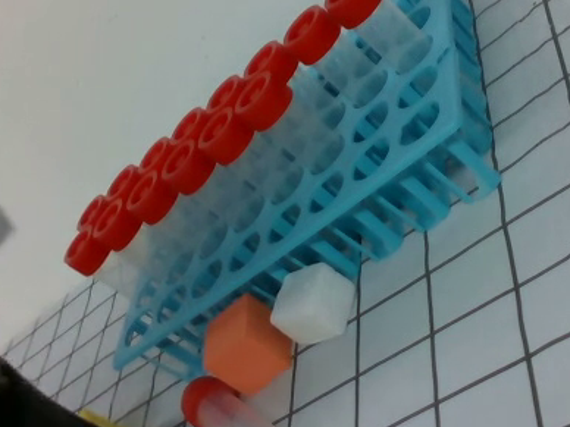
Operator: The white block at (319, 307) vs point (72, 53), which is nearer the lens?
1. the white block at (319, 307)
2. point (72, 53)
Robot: 1
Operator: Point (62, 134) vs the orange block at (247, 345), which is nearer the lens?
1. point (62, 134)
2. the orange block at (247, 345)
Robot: 2
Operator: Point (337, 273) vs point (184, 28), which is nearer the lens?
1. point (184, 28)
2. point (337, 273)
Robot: 2
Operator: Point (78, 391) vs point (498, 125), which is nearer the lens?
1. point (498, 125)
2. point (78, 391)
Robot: 1
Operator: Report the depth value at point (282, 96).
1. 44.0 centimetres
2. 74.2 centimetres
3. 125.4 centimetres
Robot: 1
